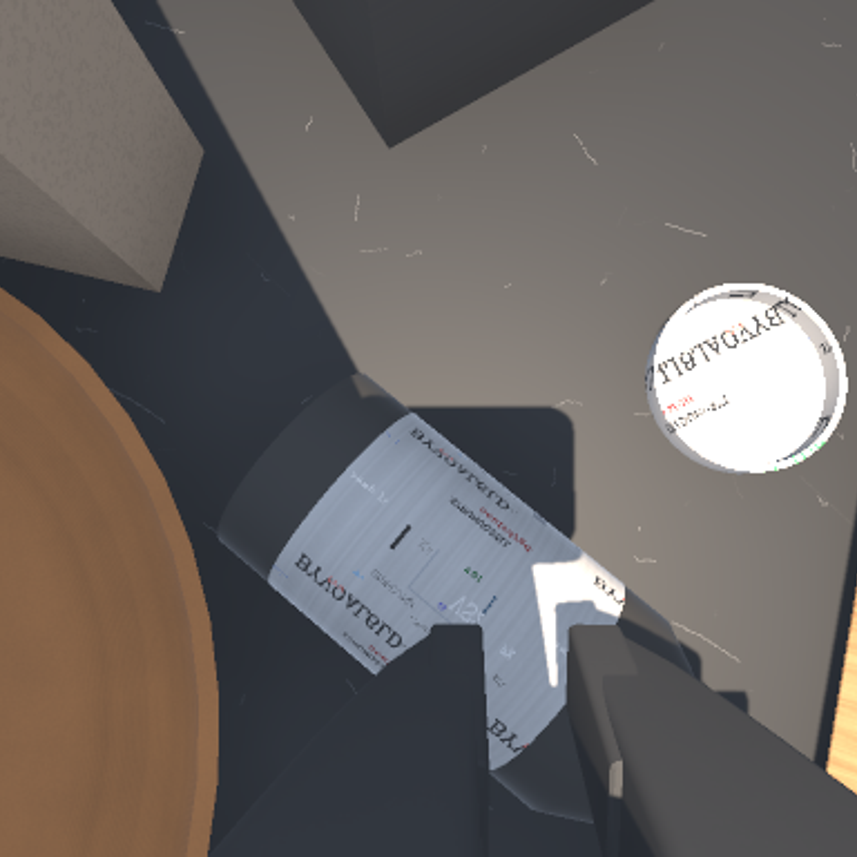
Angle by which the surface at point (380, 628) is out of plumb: 55°
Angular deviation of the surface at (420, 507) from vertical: 69°
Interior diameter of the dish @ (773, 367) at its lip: 48 millimeters
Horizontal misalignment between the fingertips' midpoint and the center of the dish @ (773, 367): 94 millimeters
